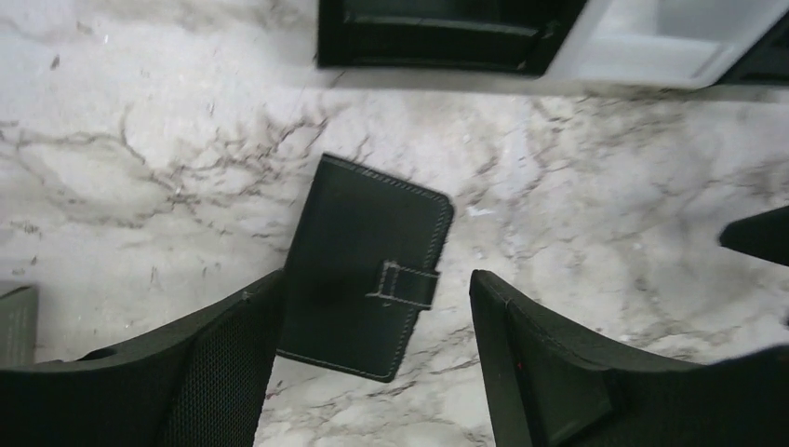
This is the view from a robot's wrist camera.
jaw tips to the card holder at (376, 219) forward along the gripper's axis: 5.4 centimetres.
